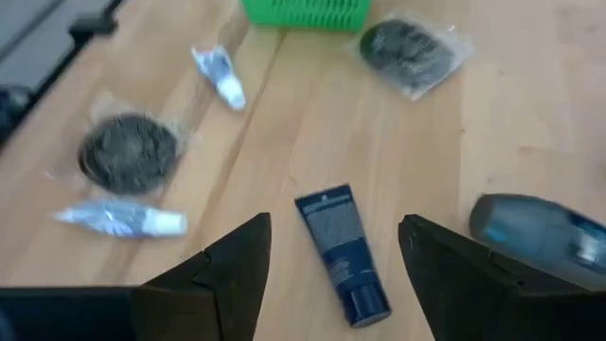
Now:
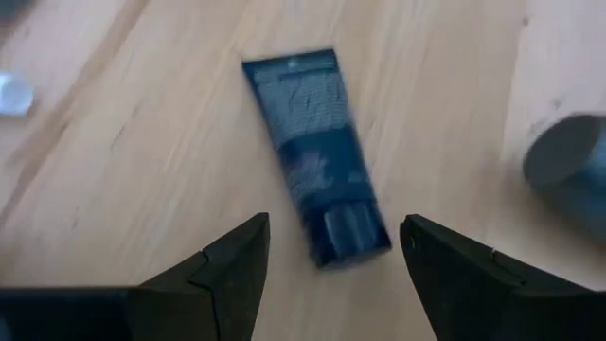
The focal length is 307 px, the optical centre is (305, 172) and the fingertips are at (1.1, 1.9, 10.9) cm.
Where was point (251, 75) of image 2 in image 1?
[301, 208]
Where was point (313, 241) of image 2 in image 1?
[345, 309]
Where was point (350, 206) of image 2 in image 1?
[365, 287]
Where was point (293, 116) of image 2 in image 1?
[328, 234]
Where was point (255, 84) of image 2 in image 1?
[304, 214]
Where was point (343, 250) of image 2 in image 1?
[363, 314]
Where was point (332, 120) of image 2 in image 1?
[352, 234]
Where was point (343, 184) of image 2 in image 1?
[360, 275]
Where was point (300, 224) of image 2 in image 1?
[339, 298]
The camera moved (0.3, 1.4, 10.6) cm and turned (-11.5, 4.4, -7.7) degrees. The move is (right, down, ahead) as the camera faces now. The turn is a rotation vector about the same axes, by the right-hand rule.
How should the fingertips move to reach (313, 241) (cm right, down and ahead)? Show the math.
Same point in image 1: (345, 309)
Lens distortion: too large to triangulate
Estimated depth ~ 10.3 cm
Right of the camera = (x - centre x) * depth / focal length = (313 - 305) * 10.3 / 307 = 0.3 cm
Down from the camera = (y - centre y) * depth / focal length = (241 - 172) * 10.3 / 307 = 2.3 cm
From the fingertips = (right, down, depth) - fingertips = (0.3, 2.3, 10.3) - (1.1, 1.9, 10.9) = (-0.8, 0.4, -0.6) cm
Would closing now pinch that exact spot? yes
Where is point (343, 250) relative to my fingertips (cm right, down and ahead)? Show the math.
Same point in image 1: (363, 314)
Lens distortion: too large to triangulate
Estimated depth ~ 9.9 cm
Right of the camera = (x - centre x) * depth / focal length = (343 - 305) * 9.9 / 307 = 1.2 cm
Down from the camera = (y - centre y) * depth / focal length = (250 - 172) * 9.9 / 307 = 2.5 cm
From the fingertips = (right, down, depth) - fingertips = (1.2, 2.5, 9.9) - (1.1, 1.9, 10.9) = (0.1, 0.6, -1.0) cm
Would closing now pinch that exact spot? yes
